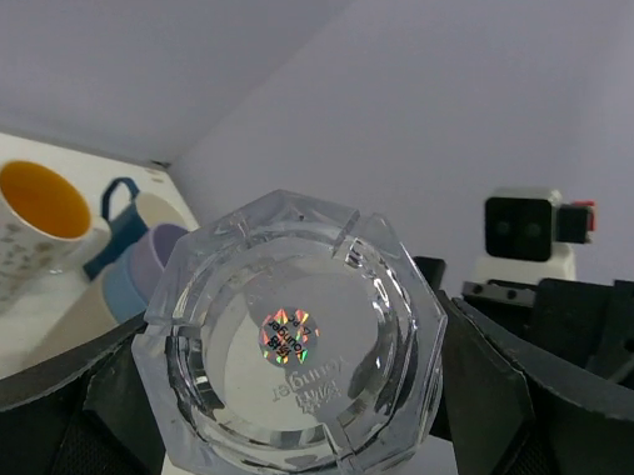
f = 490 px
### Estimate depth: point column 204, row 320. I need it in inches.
around 5.1 in

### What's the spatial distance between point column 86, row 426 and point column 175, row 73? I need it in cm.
around 72.3 cm

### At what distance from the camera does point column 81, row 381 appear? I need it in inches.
around 3.7 in

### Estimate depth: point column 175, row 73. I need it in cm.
around 73.5 cm

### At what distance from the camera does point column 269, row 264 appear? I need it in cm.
around 13.5 cm

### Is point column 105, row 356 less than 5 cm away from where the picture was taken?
nope

